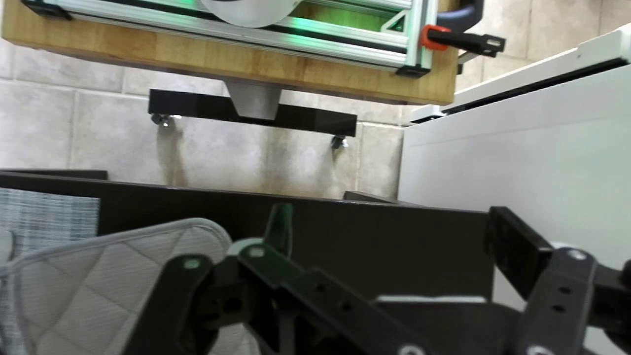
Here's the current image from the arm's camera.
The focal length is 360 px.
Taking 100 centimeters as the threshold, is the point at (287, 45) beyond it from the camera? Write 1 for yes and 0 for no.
0
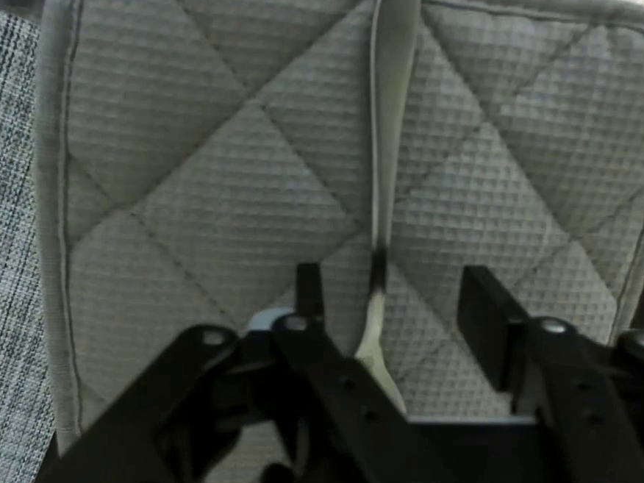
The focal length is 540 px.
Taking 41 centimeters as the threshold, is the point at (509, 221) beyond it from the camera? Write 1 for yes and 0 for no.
0
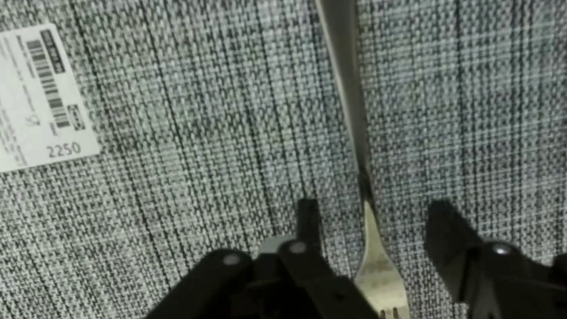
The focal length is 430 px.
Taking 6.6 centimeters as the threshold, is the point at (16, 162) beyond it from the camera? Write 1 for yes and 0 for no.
1
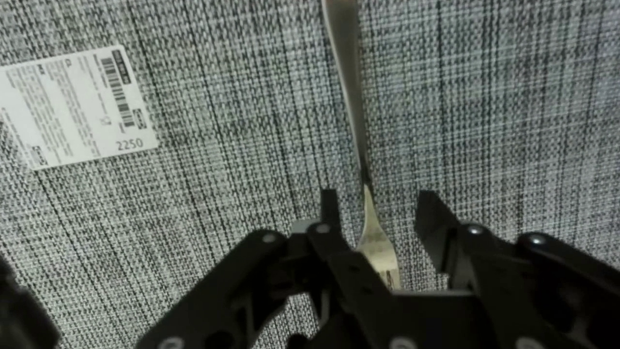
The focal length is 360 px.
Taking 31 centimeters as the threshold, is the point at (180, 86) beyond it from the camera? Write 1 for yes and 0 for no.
0
